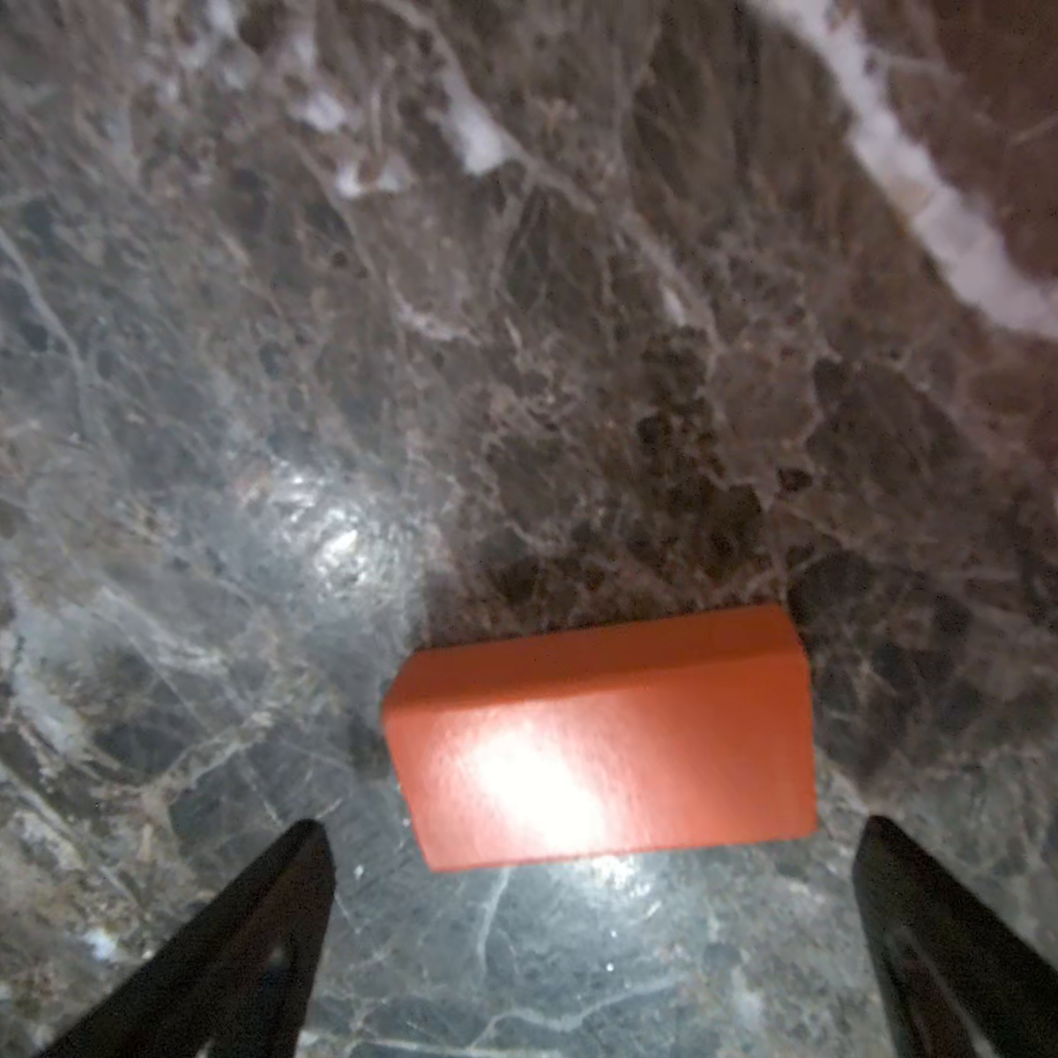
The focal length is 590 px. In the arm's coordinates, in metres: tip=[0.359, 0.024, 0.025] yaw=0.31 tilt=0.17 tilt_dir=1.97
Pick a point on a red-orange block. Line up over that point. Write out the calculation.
Red-orange block: pixel (601, 733)
Spot straight below the gripper: (586, 849)
Gap right in the picture ≈ 0.003 m
Gap up in the picture ≈ 0.024 m
Picture right, in the arm's axes = (cos(yaw), sin(yaw)) = (cos(0.31), sin(0.31)) = (0.952, 0.305)
Picture up, in the arm's axes = (-sin(yaw), cos(yaw)) = (-0.305, 0.952)
Move = gap right · picture right + gap up · picture up = 0.003 · (0.952, 0.305) + 0.024 · (-0.305, 0.952) = (-0.004, 0.024) m
Target = tip + move = (0.359, 0.024) + (-0.004, 0.024) = (0.355, 0.048) m
Length of the move = √((-0.004)² + 0.024²) = 0.024 m
Already lined up (within 0.02 m)? 0.024 ≥ 0.02, so no
